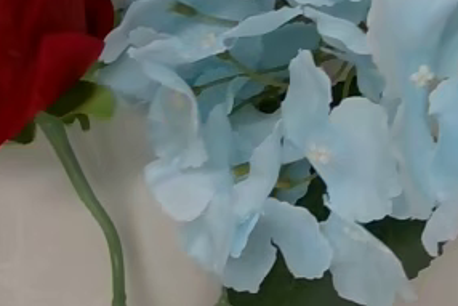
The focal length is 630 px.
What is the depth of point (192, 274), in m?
0.245
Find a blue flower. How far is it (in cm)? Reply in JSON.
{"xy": [354, 156], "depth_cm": 15.8}
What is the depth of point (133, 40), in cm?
19.4
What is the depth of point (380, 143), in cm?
15.4
